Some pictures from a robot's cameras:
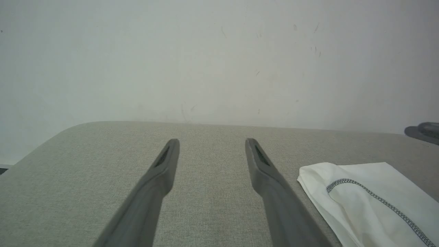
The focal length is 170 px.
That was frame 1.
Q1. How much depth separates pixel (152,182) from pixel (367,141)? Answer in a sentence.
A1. The gap is 34.8 cm.

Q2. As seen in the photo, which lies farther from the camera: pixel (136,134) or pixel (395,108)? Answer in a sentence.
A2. That's pixel (395,108).

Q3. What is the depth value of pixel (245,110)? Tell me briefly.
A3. Roughly 58.9 cm from the viewpoint.

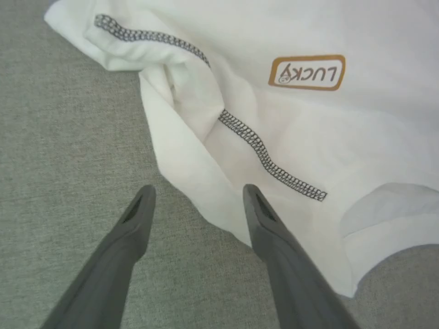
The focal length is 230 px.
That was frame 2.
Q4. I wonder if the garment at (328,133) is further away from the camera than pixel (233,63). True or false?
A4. True

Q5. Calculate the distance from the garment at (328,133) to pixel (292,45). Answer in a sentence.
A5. I get 6.4 cm.

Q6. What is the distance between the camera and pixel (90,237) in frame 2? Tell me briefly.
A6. 11.7 cm.

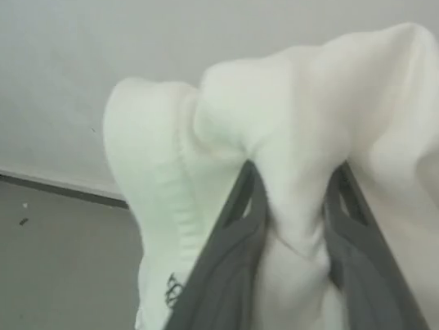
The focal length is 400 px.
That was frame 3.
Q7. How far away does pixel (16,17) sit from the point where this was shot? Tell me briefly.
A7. Close to 81.4 cm.

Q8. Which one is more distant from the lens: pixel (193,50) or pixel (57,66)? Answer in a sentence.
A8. Pixel (57,66) is the farther one.

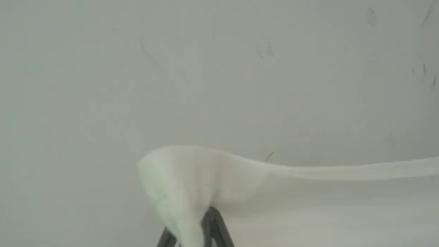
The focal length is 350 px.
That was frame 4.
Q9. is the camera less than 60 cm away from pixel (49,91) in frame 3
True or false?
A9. False

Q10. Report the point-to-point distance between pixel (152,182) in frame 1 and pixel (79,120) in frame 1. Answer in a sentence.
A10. I'd say 68.9 cm.

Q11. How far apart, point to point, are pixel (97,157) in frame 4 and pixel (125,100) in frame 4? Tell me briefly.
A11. 6.1 cm or so.

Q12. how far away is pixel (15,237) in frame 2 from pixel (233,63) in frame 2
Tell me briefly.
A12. Somewhere around 15.2 cm.

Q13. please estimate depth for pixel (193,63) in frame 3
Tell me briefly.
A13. About 61.8 cm from the camera.

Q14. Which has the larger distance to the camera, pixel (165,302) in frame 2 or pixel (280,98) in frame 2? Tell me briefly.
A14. Pixel (280,98) in frame 2, by depth.

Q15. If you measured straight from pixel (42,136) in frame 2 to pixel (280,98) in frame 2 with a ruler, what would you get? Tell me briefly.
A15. About 14.8 cm.

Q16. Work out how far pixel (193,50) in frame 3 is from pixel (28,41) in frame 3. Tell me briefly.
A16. roughly 41.8 cm

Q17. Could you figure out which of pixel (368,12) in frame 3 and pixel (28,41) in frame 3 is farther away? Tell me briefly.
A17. Pixel (28,41) in frame 3, by depth.

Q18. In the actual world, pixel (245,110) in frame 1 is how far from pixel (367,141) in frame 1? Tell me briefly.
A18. Just about 34.7 cm.

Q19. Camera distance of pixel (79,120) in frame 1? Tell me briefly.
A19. 58.4 cm from the camera.

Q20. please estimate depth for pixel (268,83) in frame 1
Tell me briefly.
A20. Maybe 54.7 cm.

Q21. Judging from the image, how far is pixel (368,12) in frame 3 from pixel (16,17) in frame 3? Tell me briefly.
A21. Best guess: 68.6 cm.

